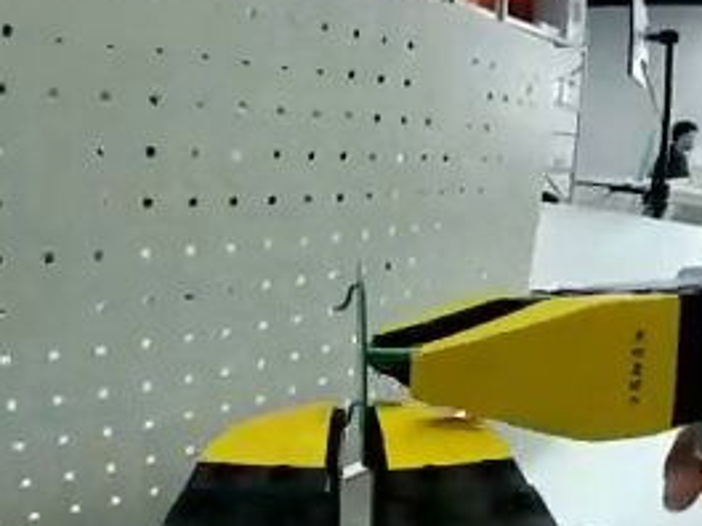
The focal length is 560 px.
<question>Distance of the white perforated mounting plate at (19, 211) from the lens?</question>
<answer>22.3 centimeters</answer>
<question>Would you say the point at (70, 320) is behind the point at (565, 17), depth-wise, from the camera's view? True or false?</question>
<answer>False</answer>
<question>Camera-to-point at (102, 304) range?</question>
<answer>26.4 centimeters</answer>
<question>How far is the point at (642, 134) from me, looking through this camera?</question>
<answer>458.8 centimeters</answer>
<question>farther from camera: the point at (588, 131) or the point at (283, 9)?</question>
<answer>The point at (588, 131)</answer>
